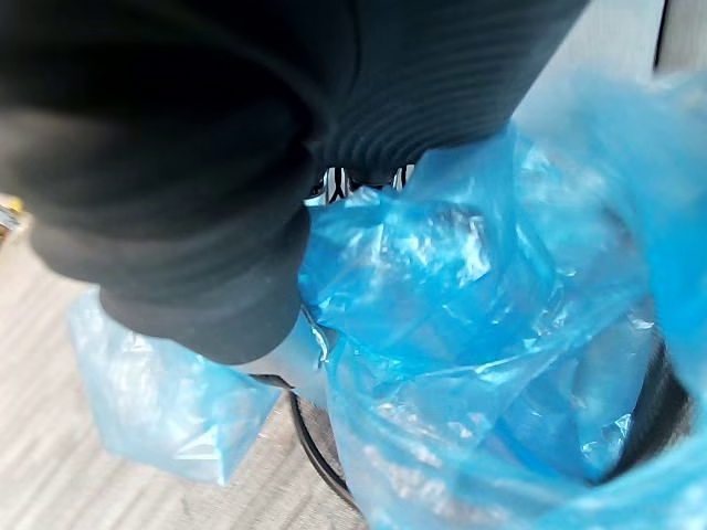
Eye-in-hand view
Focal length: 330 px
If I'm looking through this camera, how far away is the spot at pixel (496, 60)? Roughly 3.2 inches.
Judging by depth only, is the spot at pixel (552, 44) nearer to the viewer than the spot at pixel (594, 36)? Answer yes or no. Yes.
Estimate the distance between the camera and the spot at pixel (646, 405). Roughly 5.0 inches.
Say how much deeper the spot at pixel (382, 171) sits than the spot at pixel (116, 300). Roughly 1.8 inches.
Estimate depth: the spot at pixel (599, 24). Roughly 6.5 inches.
